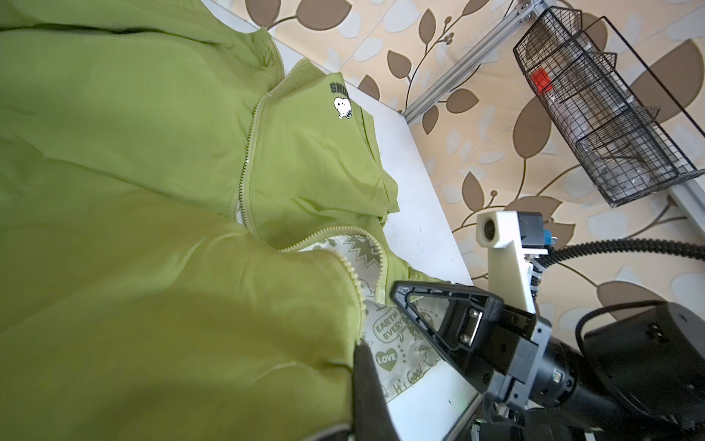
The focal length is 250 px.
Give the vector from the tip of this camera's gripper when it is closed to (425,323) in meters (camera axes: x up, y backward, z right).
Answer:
(-0.040, -0.138, 0.070)

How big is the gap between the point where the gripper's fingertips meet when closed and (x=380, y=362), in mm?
187

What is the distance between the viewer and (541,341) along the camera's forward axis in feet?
0.63

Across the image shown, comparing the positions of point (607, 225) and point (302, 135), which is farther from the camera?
point (607, 225)

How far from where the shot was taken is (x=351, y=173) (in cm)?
36.5

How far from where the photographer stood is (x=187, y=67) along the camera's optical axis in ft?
0.79

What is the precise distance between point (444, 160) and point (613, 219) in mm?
416

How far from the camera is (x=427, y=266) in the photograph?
0.54 metres

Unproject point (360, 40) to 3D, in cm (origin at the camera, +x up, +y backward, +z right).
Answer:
(40.0, -58.4, 2.0)

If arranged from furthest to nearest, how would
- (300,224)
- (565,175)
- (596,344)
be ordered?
1. (565,175)
2. (300,224)
3. (596,344)

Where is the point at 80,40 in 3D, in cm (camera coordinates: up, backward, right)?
(12.2, -17.8, -19.7)

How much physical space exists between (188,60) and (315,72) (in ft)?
0.51

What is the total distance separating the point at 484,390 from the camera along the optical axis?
194 millimetres

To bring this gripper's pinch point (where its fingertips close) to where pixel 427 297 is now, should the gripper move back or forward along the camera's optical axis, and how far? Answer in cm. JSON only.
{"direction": "forward", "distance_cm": 14.6}

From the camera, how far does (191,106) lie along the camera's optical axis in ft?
0.81

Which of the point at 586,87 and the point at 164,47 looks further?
the point at 586,87

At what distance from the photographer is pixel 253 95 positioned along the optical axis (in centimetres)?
28.9

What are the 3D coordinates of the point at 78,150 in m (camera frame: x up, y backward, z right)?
(0.052, -0.195, -0.219)

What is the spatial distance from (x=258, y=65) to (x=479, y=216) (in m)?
0.35

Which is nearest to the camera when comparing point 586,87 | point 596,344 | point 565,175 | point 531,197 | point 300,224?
point 596,344

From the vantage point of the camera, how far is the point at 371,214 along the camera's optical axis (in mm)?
386

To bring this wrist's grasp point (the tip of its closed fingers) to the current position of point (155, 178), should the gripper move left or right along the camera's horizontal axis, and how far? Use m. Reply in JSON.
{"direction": "left", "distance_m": 0.187}

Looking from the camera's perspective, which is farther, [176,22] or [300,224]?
[300,224]

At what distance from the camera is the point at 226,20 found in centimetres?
42.9

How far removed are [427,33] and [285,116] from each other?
1.737ft

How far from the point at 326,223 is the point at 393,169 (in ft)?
1.00

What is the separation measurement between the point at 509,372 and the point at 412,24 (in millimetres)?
680
